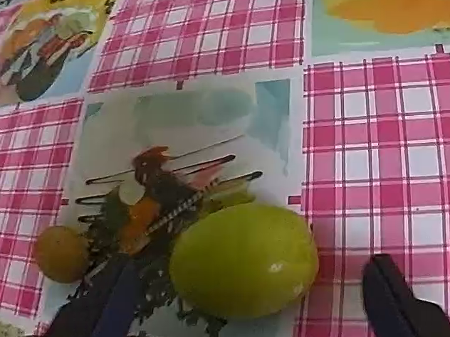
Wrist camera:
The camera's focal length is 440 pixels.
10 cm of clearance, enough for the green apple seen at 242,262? yes
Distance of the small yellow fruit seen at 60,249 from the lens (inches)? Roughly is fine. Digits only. 7
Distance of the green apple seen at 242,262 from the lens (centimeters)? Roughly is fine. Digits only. 13
